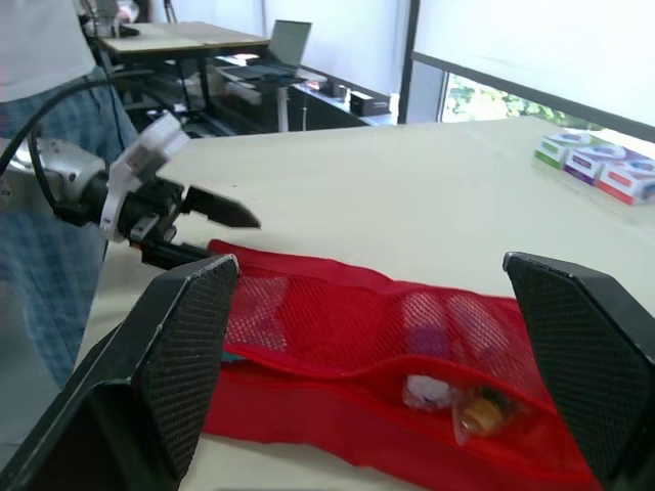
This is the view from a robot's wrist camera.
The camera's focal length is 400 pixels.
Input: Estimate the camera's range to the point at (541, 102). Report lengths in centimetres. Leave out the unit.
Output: 92.2
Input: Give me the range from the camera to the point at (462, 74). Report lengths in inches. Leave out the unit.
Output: 45.7
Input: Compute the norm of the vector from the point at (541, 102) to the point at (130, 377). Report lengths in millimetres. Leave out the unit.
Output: 1070
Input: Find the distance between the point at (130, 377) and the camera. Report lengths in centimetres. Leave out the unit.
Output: 5.8
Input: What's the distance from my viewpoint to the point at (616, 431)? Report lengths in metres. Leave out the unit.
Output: 0.064
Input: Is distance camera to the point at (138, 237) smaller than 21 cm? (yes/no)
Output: no
